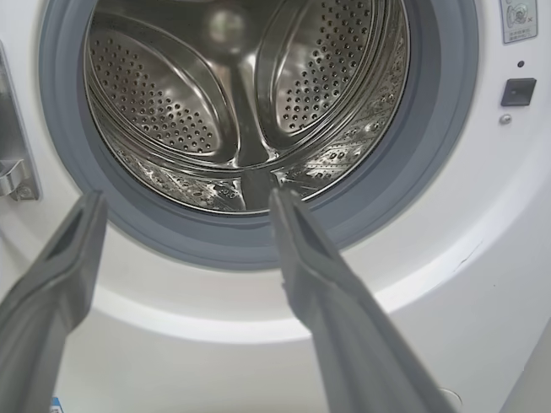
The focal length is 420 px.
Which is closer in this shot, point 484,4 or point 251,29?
point 484,4

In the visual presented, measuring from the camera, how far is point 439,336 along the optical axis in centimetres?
48.0

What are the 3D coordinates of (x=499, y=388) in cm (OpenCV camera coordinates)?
(26.1, 21.6, 55.4)

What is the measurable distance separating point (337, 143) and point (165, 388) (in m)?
0.473

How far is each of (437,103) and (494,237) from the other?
141 mm

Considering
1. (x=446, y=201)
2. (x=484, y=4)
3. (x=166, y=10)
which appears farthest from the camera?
(x=166, y=10)

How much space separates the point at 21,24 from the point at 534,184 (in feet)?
1.423

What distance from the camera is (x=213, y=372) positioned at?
47.1 cm

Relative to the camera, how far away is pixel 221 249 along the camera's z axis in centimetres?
40.8

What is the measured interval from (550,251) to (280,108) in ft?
1.476

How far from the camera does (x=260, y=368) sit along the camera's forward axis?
476mm

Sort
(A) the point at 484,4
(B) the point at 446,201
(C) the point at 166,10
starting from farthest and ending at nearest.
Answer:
(C) the point at 166,10 > (B) the point at 446,201 > (A) the point at 484,4

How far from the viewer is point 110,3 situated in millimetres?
596

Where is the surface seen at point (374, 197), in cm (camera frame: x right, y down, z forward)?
(8.8, -0.8, 40.4)

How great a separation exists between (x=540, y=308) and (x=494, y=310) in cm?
5.0

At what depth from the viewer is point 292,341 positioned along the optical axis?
45.7cm

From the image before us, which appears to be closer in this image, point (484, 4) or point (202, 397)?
point (484, 4)

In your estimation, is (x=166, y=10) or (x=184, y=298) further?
(x=166, y=10)

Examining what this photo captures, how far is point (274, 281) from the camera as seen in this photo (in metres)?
0.439

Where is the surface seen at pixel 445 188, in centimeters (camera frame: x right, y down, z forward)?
(15.0, -1.7, 40.5)

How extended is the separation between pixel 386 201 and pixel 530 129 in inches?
5.04

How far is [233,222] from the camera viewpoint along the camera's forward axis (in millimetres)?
461

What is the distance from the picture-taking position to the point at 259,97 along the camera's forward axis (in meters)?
0.727
